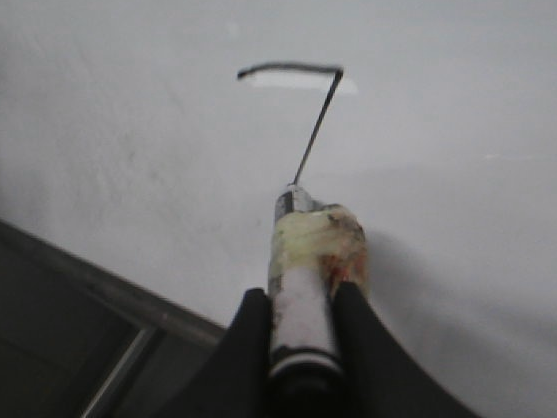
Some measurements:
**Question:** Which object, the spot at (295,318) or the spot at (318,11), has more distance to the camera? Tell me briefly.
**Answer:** My answer is the spot at (318,11).

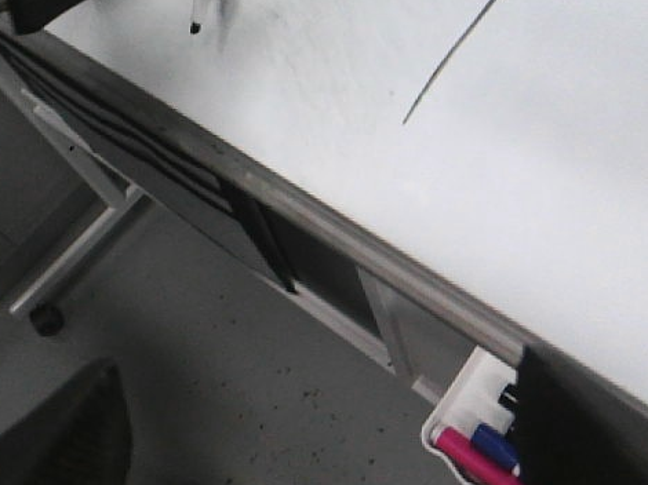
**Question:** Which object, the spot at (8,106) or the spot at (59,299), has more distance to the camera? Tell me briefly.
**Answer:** My answer is the spot at (59,299).

